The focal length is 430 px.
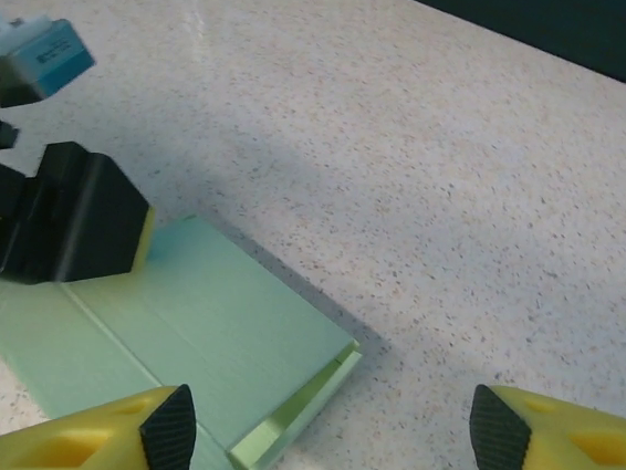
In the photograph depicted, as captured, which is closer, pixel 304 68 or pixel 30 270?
pixel 30 270

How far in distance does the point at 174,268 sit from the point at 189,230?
3.9cm

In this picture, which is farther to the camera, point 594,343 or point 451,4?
point 451,4

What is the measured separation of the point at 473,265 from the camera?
0.33 meters

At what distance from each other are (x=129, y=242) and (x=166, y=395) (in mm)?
144

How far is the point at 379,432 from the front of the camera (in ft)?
0.84

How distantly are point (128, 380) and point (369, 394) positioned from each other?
14.5cm

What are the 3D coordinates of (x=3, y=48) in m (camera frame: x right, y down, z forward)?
(-0.138, -0.084, 0.199)

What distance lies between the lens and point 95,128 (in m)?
0.42

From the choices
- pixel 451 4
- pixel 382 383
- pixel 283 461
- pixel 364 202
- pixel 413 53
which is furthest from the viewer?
pixel 451 4

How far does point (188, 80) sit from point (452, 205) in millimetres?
300

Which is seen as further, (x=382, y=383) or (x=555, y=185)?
(x=555, y=185)

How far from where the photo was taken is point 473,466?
0.24 meters

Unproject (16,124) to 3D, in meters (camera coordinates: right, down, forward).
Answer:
(-0.282, -0.105, 0.420)

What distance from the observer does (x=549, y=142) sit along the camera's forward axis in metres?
0.41

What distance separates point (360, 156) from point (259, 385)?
245mm

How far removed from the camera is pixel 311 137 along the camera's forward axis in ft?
1.34

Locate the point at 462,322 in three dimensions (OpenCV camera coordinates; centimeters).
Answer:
(10.5, 6.1, 29.8)

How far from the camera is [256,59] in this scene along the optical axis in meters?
0.48

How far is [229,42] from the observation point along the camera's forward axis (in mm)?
501

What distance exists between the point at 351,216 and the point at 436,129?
13.7cm

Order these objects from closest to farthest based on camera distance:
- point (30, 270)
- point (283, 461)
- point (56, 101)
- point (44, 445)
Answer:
point (44, 445) → point (30, 270) → point (283, 461) → point (56, 101)

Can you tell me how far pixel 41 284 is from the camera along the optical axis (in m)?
0.23
